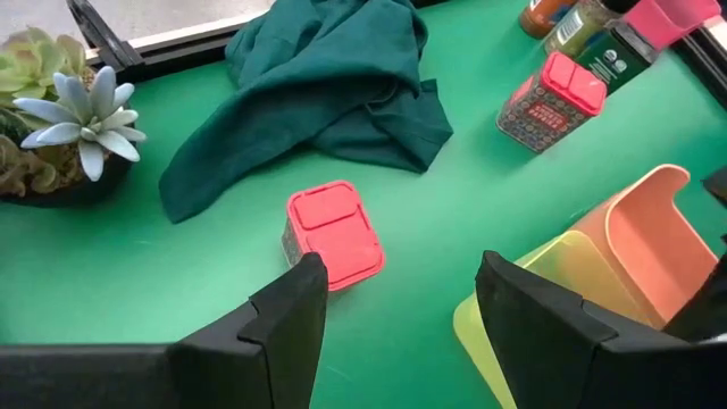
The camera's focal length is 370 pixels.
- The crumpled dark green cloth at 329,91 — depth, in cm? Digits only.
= 31.2
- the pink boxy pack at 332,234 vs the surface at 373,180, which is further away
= surface at 373,180
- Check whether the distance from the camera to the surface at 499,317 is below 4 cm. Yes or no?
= no
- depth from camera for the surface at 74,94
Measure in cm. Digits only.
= 20.4
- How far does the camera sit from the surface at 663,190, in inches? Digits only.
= 14.9
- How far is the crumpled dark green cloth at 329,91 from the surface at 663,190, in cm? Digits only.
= 35.6
